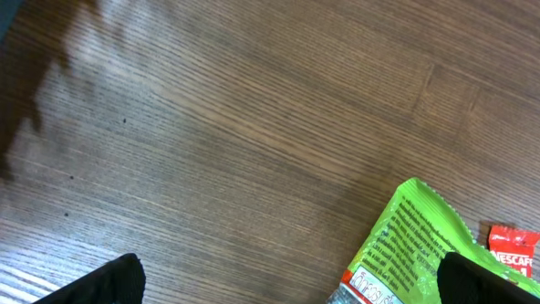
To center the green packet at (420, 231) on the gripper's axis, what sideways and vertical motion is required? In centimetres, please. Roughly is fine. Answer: Right by 8 centimetres / down by 4 centimetres
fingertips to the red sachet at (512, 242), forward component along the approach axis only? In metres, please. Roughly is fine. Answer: 0.09 metres
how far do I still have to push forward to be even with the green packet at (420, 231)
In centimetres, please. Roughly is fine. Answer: 7 centimetres
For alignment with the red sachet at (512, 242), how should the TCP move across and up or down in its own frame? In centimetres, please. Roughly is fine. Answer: Right by 15 centimetres / down by 7 centimetres
